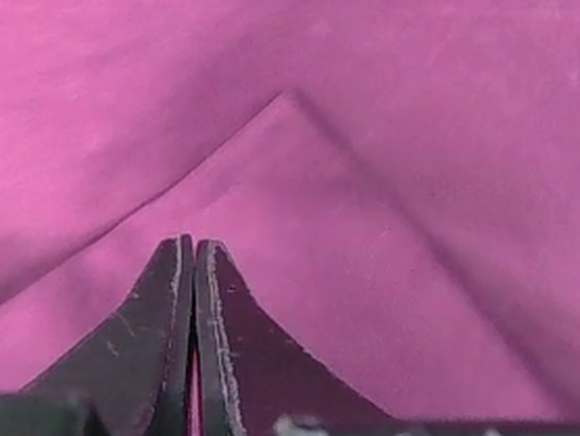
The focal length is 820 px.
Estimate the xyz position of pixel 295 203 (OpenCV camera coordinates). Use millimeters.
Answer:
(1, -3, 175)

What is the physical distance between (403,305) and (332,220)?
0.025m

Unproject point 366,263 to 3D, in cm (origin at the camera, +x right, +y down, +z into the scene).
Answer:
(1.6, 1.0, 17.8)

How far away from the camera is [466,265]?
175 mm

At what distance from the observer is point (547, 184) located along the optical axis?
0.164 m

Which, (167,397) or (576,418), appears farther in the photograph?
(167,397)

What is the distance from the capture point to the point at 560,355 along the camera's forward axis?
0.180 m

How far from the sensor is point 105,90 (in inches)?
6.70

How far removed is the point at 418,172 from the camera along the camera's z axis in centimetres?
16.7

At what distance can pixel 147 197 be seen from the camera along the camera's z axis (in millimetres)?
180

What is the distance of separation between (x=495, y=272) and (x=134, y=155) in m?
0.079

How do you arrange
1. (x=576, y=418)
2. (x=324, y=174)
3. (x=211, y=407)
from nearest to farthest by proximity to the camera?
(x=576, y=418) → (x=211, y=407) → (x=324, y=174)

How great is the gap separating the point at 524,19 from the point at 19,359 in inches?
5.34

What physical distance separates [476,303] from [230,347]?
9.6 cm

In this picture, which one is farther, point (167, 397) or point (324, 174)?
point (324, 174)

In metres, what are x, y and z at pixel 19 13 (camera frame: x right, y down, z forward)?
(-0.057, -0.043, 0.166)

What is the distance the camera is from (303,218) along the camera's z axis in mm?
176

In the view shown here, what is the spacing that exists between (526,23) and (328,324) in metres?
0.077

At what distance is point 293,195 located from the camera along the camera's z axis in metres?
0.174

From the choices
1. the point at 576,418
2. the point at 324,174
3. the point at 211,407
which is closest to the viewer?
the point at 576,418

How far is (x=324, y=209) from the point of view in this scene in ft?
0.572

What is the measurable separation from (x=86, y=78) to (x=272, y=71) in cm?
4.0
